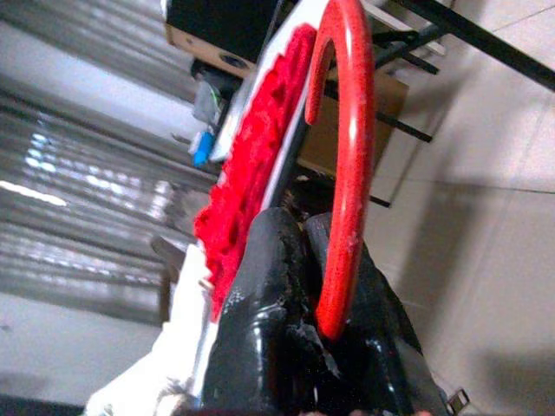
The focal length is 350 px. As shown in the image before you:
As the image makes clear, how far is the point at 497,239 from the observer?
90.8 centimetres

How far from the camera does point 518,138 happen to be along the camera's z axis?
94.7 centimetres

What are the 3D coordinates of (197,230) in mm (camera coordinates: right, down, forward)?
(-183, 64, 792)

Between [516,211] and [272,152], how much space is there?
71.0cm

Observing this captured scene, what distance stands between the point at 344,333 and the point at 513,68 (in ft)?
2.715

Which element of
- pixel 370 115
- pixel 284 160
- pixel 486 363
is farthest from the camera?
pixel 486 363

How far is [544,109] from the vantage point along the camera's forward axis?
903 mm

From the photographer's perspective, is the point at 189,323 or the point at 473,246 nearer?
the point at 189,323

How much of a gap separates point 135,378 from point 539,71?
3.287 ft

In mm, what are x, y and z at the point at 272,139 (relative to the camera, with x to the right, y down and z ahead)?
(-8, -102, 556)

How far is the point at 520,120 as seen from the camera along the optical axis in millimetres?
955

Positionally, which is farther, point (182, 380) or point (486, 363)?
point (486, 363)

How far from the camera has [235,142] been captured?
77.0 centimetres

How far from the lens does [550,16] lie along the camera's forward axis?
3.193 ft

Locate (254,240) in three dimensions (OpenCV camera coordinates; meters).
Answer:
(-0.005, 0.008, 0.075)

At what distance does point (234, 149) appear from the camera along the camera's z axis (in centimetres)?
76.6

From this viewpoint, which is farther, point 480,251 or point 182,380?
point 480,251

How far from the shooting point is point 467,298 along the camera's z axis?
3.063 ft

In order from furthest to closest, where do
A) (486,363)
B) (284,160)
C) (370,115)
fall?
(486,363)
(284,160)
(370,115)

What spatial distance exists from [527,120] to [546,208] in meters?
0.267

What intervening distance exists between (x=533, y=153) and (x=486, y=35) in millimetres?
416

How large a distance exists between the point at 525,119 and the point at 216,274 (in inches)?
36.16

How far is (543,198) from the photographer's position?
834 mm
